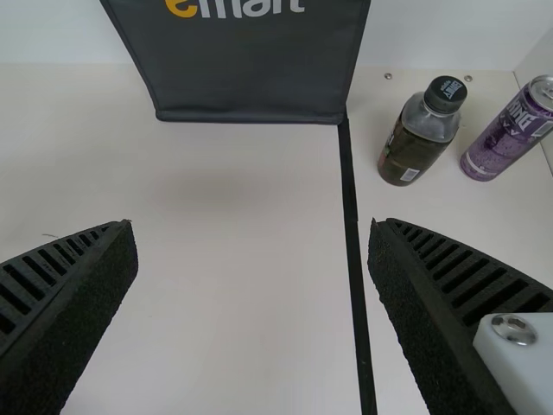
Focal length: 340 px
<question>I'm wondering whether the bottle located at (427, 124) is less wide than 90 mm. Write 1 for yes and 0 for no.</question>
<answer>1</answer>
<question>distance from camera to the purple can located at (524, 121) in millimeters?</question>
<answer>The depth is 389 mm.</answer>
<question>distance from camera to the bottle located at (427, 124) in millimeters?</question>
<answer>Approximately 383 mm.</answer>
